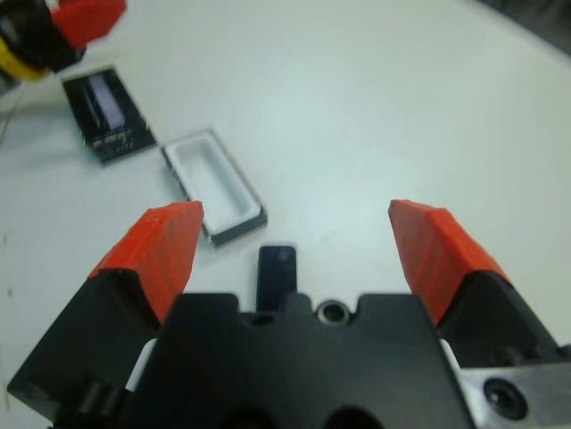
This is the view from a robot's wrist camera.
How far is the spot at pixel (349, 148) from where the picture was taken (centimeters)?
Answer: Around 26.6 centimetres.
Using depth, how far is the box located at (211, 187) from the lid located at (105, 113) (centimeters)?
Answer: Close to 11.9 centimetres.
How far back from the lens is the box located at (211, 187) (centimeters)?
Answer: Approximately 23.2 centimetres.
Along the viewing direction, how far away is the lid located at (105, 113) (centimeters)?
Answer: 23.7 centimetres.
which one closer to camera, the spot at pixel (413, 121) or the spot at pixel (95, 165)?
Answer: The spot at pixel (95, 165) is in front.
